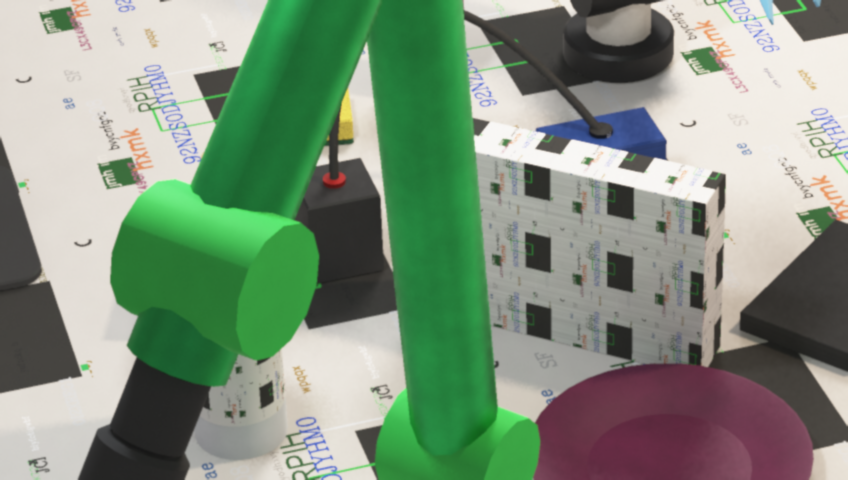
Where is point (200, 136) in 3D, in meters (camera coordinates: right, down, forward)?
(-0.242, -0.112, 3.195)

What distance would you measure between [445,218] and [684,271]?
0.548 meters

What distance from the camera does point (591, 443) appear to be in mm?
2742

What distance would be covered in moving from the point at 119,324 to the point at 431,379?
2.073 feet

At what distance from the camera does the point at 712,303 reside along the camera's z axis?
110.28 inches

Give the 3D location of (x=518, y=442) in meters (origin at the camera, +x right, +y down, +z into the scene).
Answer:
(0.078, 0.168, 2.443)

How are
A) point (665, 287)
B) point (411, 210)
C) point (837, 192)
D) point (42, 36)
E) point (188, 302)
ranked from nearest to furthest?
point (188, 302) < point (411, 210) < point (665, 287) < point (837, 192) < point (42, 36)

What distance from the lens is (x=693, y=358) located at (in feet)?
9.231

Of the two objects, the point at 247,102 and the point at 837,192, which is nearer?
the point at 247,102

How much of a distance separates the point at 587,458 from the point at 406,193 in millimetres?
556

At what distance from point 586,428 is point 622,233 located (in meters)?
0.186

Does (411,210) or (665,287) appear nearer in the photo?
(411,210)

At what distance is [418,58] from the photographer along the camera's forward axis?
7.101 ft

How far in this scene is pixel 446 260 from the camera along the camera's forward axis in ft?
7.512

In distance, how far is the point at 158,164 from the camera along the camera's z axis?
315.3 cm

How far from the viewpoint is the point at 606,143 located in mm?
2994

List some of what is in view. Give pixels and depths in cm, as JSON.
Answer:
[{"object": "box", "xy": [601, 246], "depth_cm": 278.6}]

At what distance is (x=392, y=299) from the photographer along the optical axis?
2943mm
